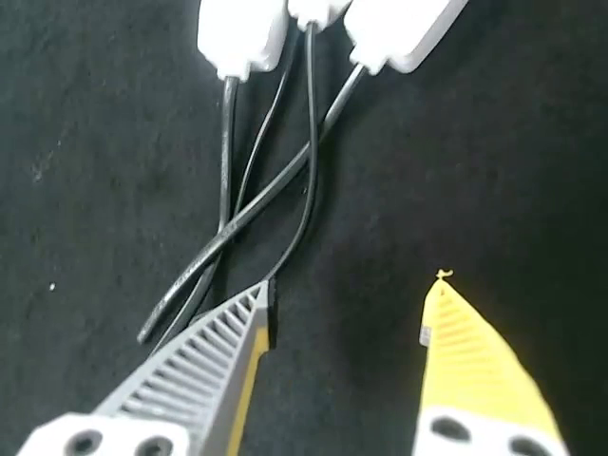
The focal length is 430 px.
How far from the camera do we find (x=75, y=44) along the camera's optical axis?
19.9 centimetres

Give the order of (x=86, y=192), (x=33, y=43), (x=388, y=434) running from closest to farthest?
(x=388, y=434) < (x=86, y=192) < (x=33, y=43)

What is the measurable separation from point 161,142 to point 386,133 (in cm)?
9.1

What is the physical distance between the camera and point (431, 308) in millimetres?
110

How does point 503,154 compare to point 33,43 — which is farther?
point 33,43

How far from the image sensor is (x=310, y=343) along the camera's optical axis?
0.150m

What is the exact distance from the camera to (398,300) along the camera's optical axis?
0.145 m

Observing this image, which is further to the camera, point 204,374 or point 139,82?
point 139,82

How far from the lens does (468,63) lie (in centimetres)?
15.1

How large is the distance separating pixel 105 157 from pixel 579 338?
185 mm

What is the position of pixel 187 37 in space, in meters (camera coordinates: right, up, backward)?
(-0.045, 0.078, -0.183)

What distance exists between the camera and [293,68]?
0.167m

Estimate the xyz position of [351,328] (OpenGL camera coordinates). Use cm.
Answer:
(2.0, -3.6, -14.7)

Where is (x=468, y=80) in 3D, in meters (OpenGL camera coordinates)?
(0.060, 0.049, -0.150)

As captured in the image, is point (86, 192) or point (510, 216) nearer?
point (510, 216)

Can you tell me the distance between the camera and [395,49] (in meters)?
0.144

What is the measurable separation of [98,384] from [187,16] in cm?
15.5

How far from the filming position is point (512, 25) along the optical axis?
14.9 cm

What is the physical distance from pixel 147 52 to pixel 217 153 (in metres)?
0.059

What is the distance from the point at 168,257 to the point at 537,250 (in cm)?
13.0

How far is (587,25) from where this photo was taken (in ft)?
0.467

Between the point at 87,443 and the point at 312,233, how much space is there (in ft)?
0.323

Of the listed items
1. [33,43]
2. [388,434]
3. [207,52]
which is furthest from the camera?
[33,43]
